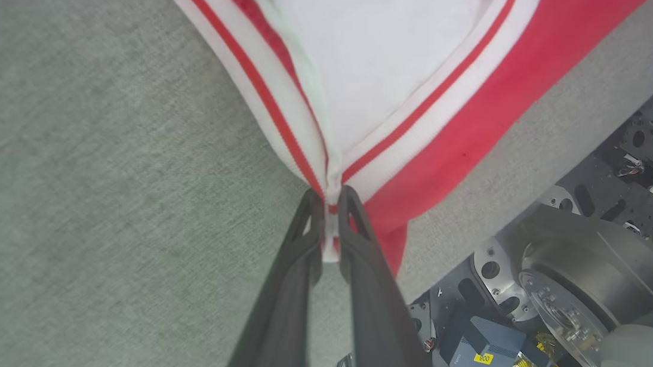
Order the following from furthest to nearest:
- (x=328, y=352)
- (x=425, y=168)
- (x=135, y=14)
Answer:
(x=328, y=352) > (x=425, y=168) > (x=135, y=14)

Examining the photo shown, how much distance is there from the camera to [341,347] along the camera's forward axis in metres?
0.155

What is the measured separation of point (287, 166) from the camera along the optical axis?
0.119 m

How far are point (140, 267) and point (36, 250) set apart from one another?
0.125 ft

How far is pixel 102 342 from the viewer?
0.128m

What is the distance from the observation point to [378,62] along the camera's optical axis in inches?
4.46

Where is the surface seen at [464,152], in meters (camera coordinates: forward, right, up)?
(0.127, 0.062, 0.014)

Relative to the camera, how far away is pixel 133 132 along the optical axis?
0.354 ft

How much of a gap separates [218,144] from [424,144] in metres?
0.083

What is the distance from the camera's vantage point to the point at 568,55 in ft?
0.409

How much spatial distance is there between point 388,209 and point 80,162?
0.395ft

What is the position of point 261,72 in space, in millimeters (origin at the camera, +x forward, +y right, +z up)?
(105, -23, 40)

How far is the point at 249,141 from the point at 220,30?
40 mm

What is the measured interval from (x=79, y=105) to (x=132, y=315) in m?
0.087

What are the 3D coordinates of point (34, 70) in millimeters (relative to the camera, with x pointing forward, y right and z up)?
(100, -101, 39)

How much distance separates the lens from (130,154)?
11.0 cm

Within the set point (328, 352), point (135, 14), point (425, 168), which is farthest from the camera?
point (328, 352)

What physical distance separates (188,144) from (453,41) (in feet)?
0.371

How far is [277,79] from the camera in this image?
106 mm

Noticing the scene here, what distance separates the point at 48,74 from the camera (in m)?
0.100

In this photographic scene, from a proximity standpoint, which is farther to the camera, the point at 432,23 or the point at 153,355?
the point at 153,355

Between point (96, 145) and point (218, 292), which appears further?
point (218, 292)

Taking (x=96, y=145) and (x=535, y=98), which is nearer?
(x=96, y=145)
